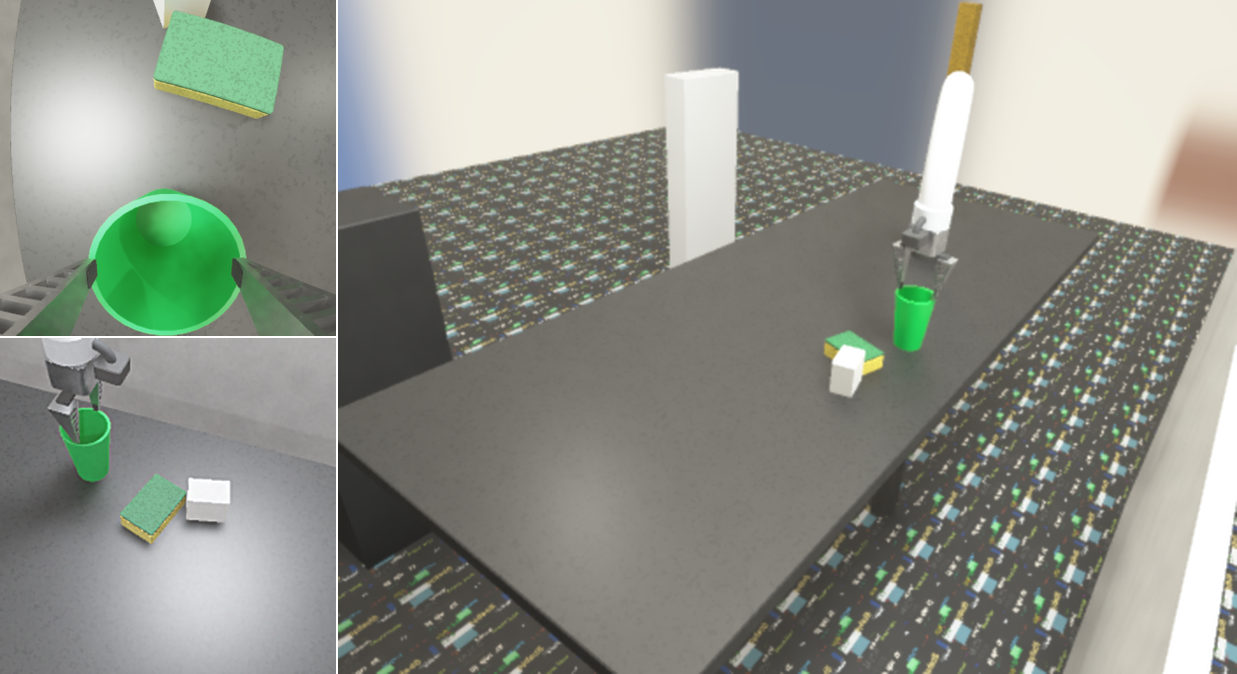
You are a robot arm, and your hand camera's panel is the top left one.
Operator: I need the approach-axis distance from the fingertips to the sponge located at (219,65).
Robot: approximately 81 millimetres
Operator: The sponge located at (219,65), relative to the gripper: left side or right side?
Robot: right
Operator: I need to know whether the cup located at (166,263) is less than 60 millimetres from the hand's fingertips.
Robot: no
